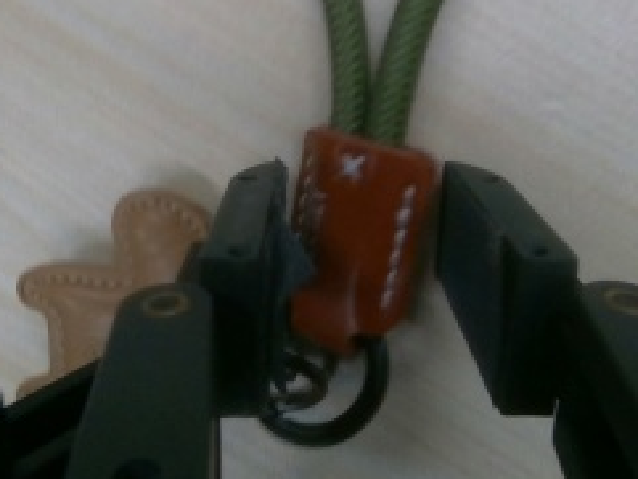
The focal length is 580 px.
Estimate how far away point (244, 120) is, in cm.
11.2
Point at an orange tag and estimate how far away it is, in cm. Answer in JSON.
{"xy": [364, 181], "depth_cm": 10.0}
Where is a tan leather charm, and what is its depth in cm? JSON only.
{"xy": [75, 292], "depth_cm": 11.2}
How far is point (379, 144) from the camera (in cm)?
10.1
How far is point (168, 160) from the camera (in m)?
0.116
